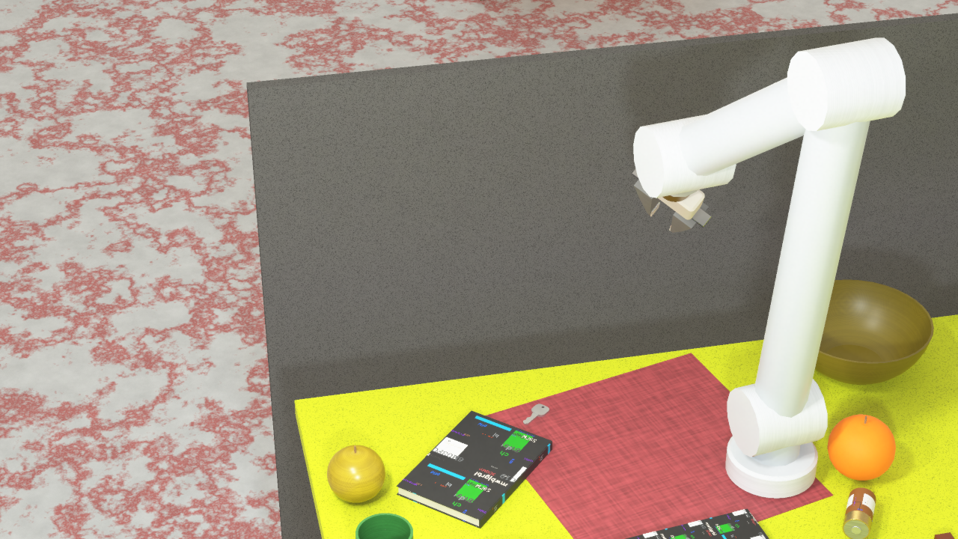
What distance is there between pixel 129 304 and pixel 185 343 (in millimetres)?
215

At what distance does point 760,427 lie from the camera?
2206 mm

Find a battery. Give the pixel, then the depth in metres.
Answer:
(859, 513), 2.194 metres

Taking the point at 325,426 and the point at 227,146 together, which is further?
the point at 227,146

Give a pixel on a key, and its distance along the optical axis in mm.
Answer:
[537,412], 2404 mm

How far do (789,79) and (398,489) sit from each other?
28.04 inches

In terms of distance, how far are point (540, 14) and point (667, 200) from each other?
327.0 cm

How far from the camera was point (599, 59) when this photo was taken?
256.7 centimetres

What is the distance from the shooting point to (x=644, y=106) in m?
2.62

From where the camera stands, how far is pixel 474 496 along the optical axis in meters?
2.25

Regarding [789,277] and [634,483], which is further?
[634,483]

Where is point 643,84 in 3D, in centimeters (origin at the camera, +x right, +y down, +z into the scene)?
(23.4, -26.4, 260.4)

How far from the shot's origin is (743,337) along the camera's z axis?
9.510 ft

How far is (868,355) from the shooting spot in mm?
2510

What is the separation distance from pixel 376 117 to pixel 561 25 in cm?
296.4

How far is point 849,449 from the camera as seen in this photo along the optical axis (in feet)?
7.40

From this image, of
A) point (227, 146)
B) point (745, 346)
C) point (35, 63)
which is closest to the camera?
point (745, 346)

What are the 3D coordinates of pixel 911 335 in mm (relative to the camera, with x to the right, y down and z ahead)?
(591, 90, 2495)

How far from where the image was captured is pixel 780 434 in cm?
221.9
